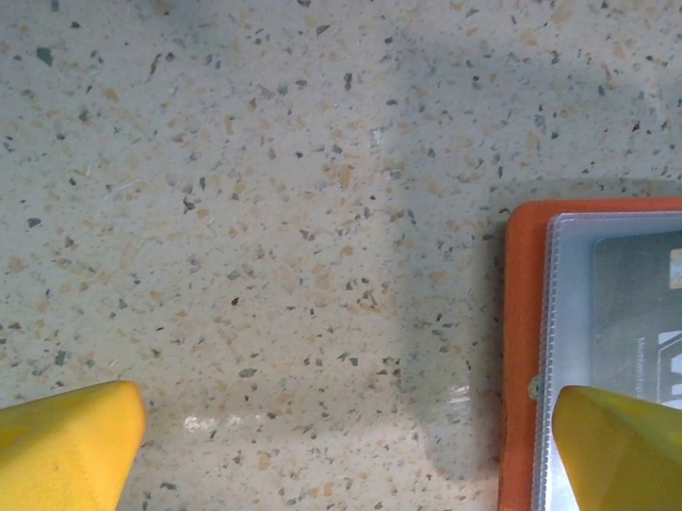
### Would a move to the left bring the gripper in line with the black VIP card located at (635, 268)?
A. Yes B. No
B.

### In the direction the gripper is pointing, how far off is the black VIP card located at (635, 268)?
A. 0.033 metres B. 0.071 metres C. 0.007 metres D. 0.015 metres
A.

